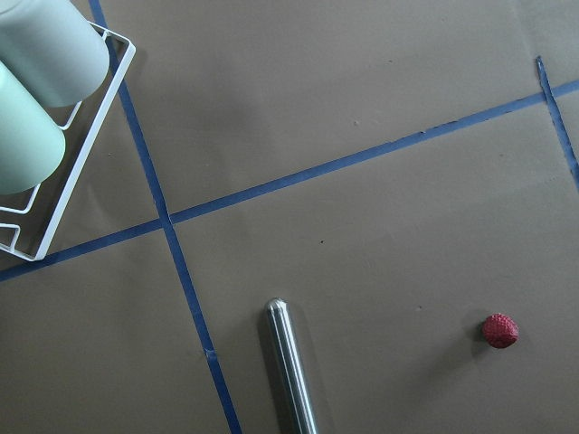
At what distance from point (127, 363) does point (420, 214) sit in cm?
31.5

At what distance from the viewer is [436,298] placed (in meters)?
0.409

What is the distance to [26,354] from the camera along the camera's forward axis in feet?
1.294

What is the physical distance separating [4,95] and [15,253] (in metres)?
0.181

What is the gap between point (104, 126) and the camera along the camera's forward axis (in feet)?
1.327

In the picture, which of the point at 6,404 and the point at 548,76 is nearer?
the point at 6,404

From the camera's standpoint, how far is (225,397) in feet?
1.311

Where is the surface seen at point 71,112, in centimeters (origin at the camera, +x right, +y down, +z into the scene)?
(-20.6, -10.1, 39.8)

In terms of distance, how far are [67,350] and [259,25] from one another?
36.2 centimetres

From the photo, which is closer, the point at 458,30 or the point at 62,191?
the point at 62,191

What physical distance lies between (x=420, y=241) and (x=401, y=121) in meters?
0.120

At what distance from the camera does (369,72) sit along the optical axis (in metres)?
0.415

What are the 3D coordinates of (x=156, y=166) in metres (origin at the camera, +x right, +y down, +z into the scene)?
(-0.129, -0.051, 0.405)

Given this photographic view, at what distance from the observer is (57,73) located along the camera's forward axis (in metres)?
0.292

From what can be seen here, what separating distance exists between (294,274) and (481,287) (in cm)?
18.4

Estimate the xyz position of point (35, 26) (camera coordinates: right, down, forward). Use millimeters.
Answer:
(-157, -119, 259)

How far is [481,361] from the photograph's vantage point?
408mm

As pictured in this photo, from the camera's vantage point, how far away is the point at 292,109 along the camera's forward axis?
411 mm

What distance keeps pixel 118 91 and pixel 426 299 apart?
1.179ft

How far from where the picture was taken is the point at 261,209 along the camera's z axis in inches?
16.03
